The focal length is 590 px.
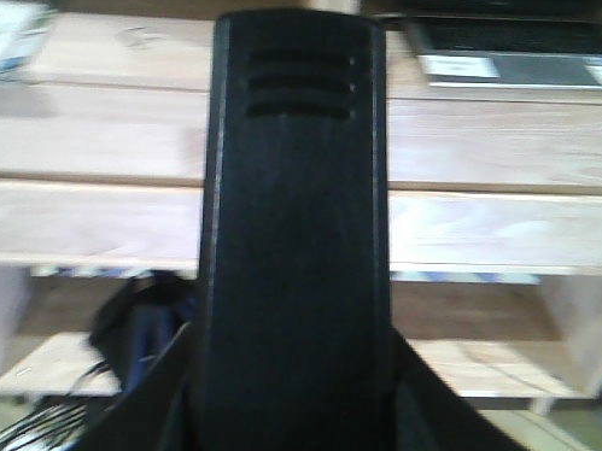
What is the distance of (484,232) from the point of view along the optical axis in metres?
0.78

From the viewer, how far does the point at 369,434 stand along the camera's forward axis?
0.312ft

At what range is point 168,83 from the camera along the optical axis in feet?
2.30

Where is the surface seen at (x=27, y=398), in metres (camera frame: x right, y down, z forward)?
(-0.552, 0.349, 1.197)

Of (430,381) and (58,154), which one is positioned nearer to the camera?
(430,381)

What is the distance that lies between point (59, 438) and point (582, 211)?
0.99 m

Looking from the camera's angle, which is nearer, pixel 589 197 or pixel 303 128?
pixel 303 128

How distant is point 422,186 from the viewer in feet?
2.75

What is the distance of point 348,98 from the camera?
10.3 cm

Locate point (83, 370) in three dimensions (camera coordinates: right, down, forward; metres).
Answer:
(-0.415, 0.278, 1.135)

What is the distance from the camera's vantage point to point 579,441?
1154mm

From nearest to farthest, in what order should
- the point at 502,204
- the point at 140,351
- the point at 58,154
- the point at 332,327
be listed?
the point at 332,327, the point at 58,154, the point at 502,204, the point at 140,351

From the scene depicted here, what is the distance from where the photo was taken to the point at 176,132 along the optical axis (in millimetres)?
746

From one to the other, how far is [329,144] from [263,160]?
12mm

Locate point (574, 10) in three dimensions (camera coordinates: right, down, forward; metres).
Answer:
(0.417, -0.329, 0.913)

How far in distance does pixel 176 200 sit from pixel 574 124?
0.54 metres

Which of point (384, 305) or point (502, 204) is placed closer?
point (384, 305)

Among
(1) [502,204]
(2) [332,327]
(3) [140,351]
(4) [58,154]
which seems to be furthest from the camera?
(3) [140,351]

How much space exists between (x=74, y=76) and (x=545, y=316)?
0.98 m

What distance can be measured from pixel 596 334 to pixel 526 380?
184 mm

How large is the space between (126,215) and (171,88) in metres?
0.22

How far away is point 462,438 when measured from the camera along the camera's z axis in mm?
84

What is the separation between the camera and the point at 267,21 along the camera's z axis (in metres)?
0.10
